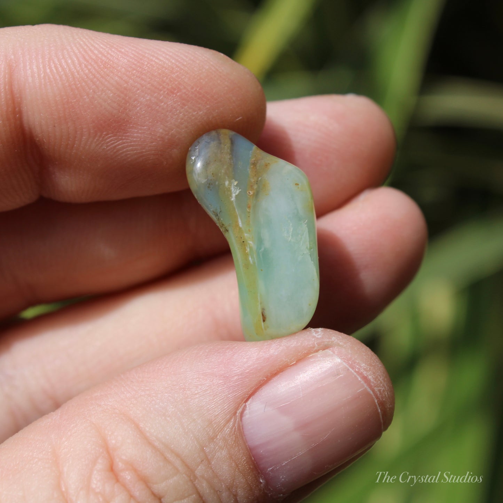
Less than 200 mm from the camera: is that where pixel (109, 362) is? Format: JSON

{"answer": true}

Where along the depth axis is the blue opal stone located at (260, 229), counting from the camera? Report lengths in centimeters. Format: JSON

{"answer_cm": 8.8}

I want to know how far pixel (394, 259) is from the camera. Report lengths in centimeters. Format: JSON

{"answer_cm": 10.2}

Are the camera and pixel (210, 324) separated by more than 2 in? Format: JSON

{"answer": true}

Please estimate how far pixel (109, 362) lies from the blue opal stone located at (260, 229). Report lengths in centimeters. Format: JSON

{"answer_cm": 3.4}

